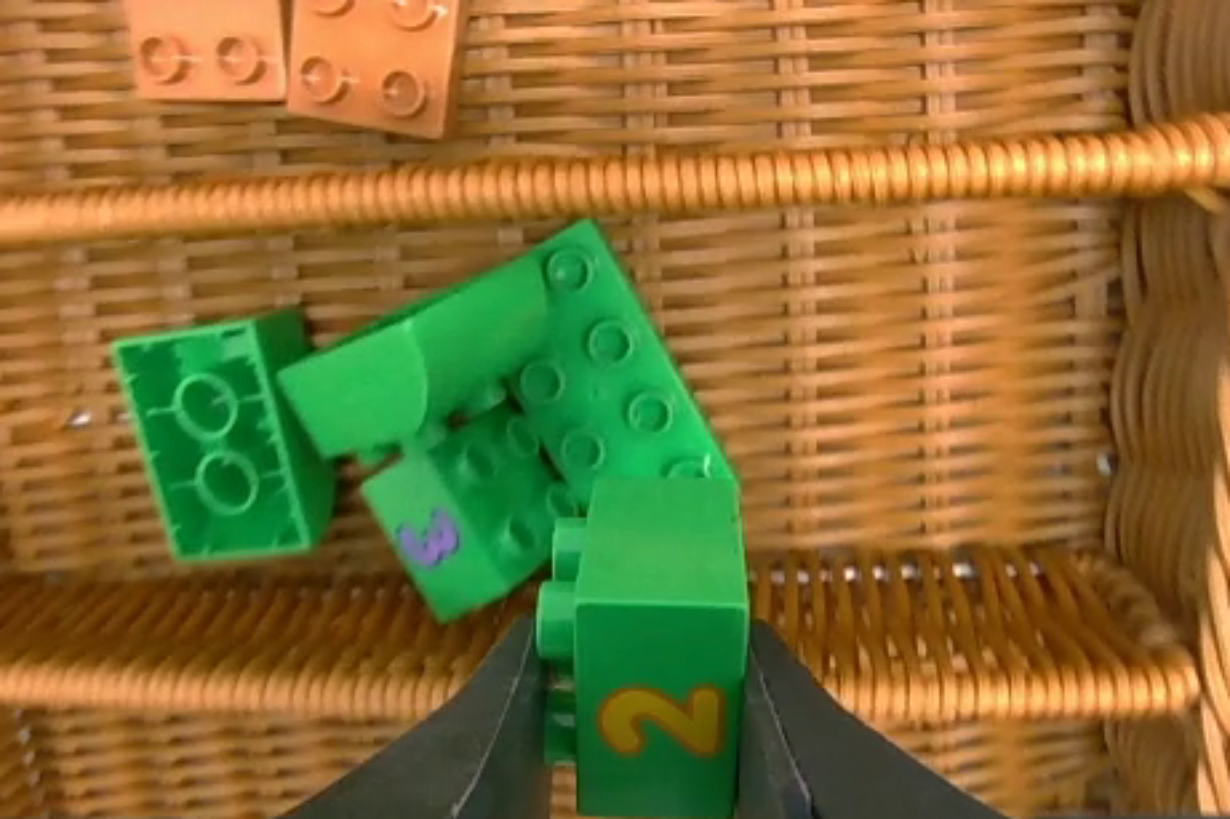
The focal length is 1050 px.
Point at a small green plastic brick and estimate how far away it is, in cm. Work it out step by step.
Location: (241, 481)
Endpoints: (205, 326), (250, 556)
Apparent size = sqrt((250 - 205)^2 + (556 - 326)^2) = 234 px
Actual size ≈ 4.7 cm
Depth = focal length * actual size / apparent size = 1050 * 4.7 / 234 = 21.1 cm
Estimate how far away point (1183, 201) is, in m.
0.182
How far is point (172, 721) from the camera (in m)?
0.256
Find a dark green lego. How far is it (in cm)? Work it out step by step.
Location: (470, 500)
Endpoints: (398, 551), (545, 465)
Apparent size = sqrt((545 - 398)^2 + (551 - 465)^2) = 170 px
Actual size ≈ 3.4 cm
Depth = focal length * actual size / apparent size = 1050 * 3.4 / 170 = 21.0 cm
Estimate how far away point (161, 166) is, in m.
0.220
